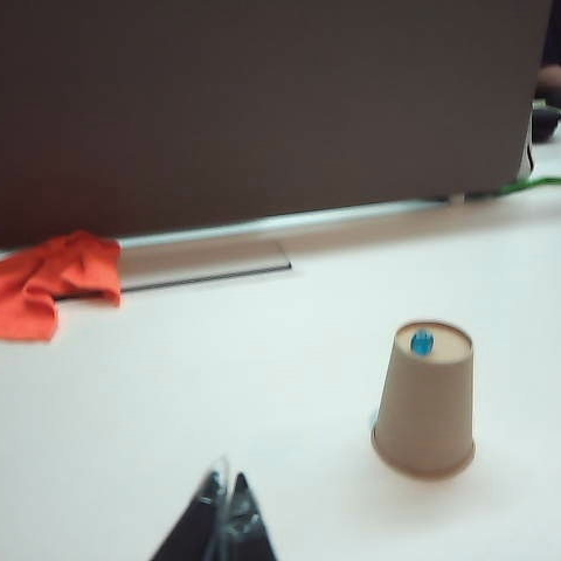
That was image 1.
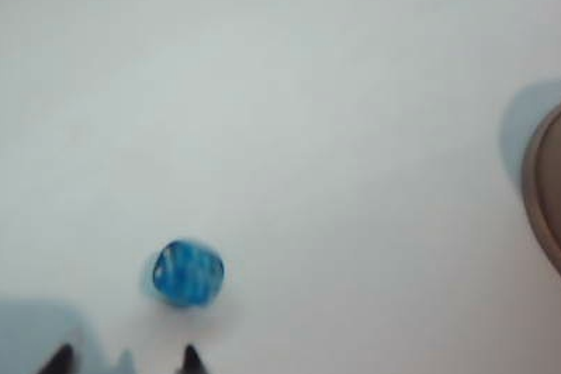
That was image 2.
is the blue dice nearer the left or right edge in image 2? left
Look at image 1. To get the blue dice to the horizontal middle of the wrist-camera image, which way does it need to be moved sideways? left
